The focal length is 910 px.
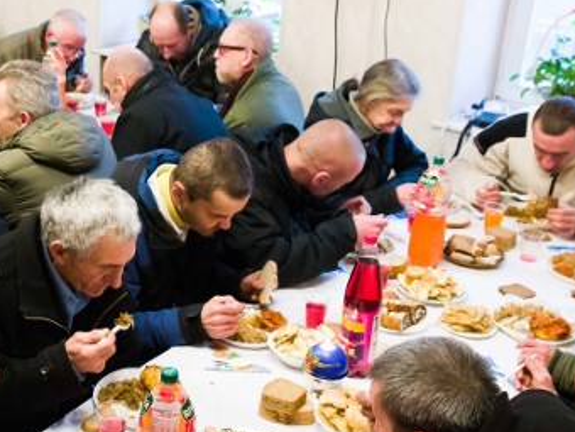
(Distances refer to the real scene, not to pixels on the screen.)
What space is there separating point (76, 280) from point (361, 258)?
930 mm

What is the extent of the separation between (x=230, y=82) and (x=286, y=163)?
162 cm

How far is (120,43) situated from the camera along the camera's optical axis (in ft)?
23.7

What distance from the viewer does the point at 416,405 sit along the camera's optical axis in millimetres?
2151

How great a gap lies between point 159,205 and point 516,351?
52.5 inches

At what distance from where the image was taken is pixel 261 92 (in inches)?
199

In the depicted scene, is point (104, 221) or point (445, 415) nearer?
point (445, 415)

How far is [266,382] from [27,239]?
0.88 meters

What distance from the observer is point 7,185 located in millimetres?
3703

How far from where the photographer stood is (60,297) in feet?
8.82

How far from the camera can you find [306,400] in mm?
2741

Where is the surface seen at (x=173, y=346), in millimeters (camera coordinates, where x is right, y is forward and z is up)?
(-386, 3035, -439)

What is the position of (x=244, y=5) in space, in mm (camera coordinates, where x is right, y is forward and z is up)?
(-338, 6925, 1587)

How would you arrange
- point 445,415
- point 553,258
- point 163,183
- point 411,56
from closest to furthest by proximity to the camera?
point 445,415 < point 163,183 < point 553,258 < point 411,56

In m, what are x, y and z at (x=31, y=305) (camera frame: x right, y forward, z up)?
(-0.77, 2.64, -0.27)

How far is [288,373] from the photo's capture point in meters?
2.98

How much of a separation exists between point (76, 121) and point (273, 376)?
1506mm

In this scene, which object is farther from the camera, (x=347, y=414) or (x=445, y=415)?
(x=347, y=414)

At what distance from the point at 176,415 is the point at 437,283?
178 cm

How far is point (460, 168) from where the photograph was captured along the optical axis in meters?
4.88

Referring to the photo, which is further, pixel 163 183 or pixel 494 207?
pixel 494 207

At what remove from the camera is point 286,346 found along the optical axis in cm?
310

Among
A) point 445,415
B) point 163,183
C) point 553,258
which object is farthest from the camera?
point 553,258
